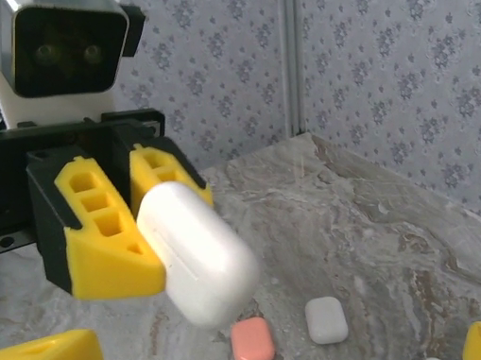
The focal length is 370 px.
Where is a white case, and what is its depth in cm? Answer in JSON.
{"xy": [212, 265], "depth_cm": 13.0}
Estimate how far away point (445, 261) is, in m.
0.51
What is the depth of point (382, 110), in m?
0.71
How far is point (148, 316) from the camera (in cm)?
47.1
